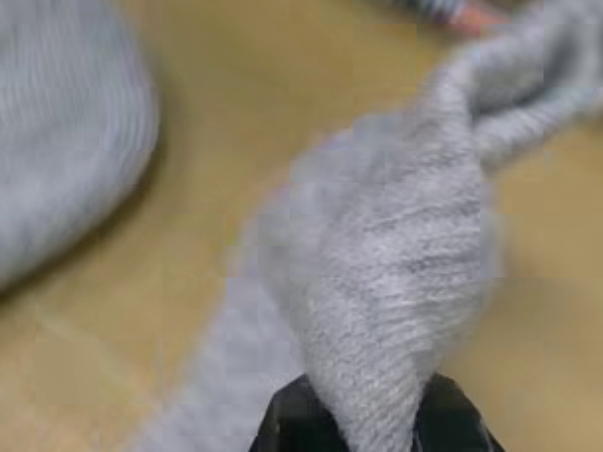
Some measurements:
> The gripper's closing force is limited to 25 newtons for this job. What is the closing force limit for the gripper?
The closing force limit is 25 newtons.
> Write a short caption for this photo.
A robot gripper holds a piece of grey fabric above a tan surface, with more grey fabric lying nearby.
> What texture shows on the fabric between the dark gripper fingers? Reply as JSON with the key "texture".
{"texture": "ribbed knit"}
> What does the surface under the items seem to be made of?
It seems to be made of wood or a wood-look material.
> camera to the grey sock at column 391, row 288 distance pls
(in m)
0.079 metres.
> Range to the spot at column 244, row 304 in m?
0.128 metres.
